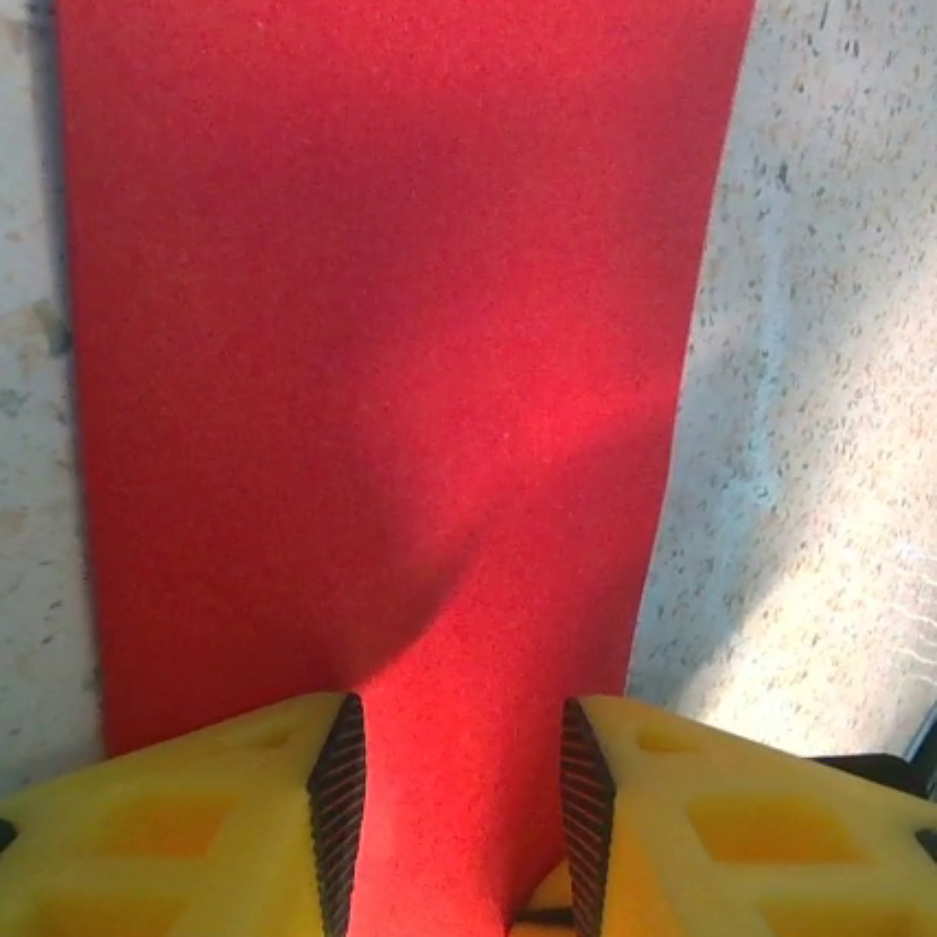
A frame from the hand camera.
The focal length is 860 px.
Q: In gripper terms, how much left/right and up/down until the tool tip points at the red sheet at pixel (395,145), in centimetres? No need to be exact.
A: Left 1 centimeter, up 6 centimeters
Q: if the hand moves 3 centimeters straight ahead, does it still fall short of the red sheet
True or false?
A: False
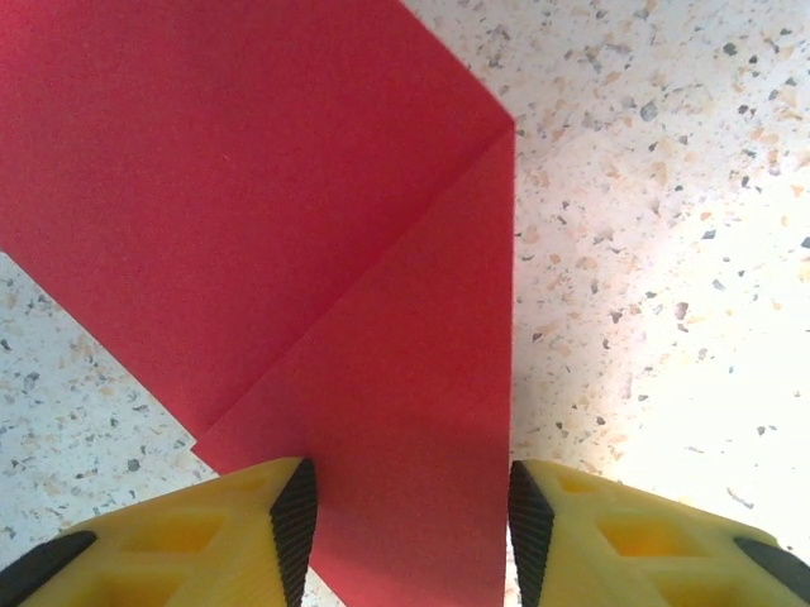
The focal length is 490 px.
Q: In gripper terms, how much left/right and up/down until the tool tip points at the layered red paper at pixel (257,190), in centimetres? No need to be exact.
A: Left 3 centimeters, up 5 centimeters
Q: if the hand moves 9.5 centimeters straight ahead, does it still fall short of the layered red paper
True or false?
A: False
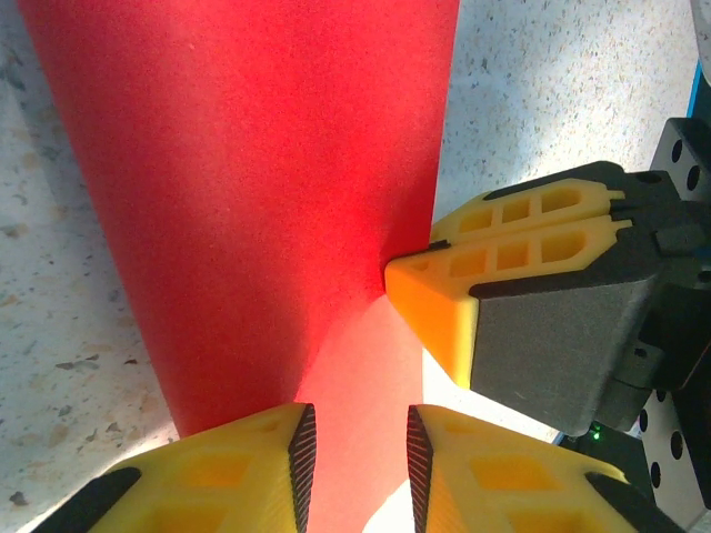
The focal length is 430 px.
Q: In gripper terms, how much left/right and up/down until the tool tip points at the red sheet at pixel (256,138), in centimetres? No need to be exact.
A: Left 2 centimeters, up 6 centimeters
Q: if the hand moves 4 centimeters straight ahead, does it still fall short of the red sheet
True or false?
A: False
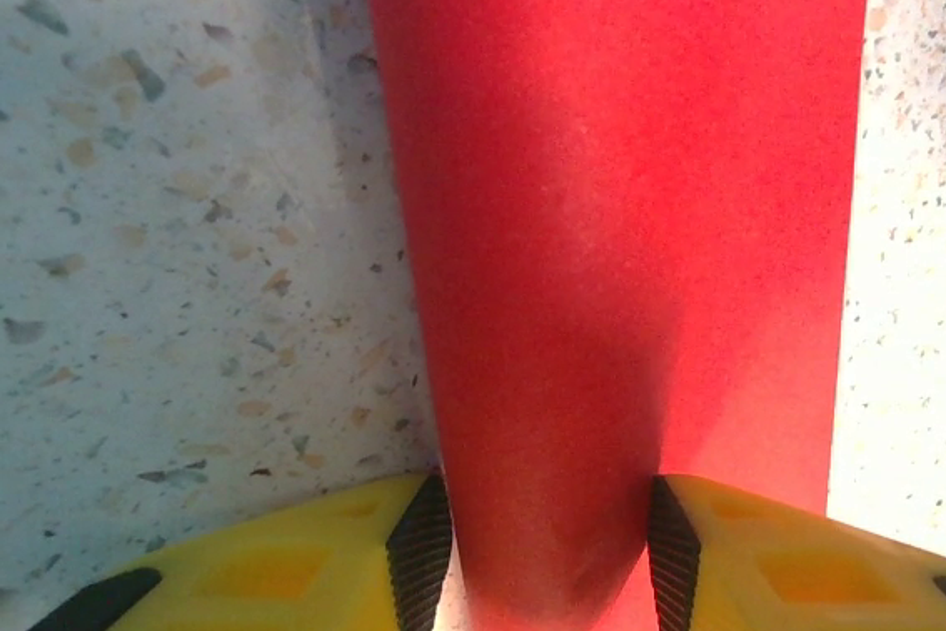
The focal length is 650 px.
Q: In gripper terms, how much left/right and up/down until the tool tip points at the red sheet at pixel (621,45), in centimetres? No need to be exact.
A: Right 1 centimeter, up 6 centimeters
